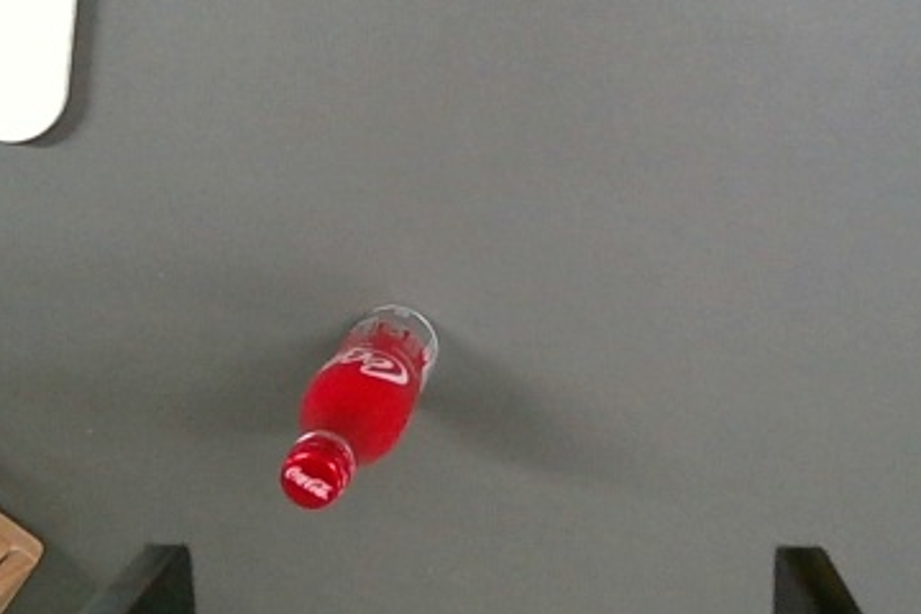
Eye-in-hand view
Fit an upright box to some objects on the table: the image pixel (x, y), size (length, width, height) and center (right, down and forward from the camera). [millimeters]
- red soda bottle: [359, 405]; [49, 46, 188]; [-47, 41, 521] mm

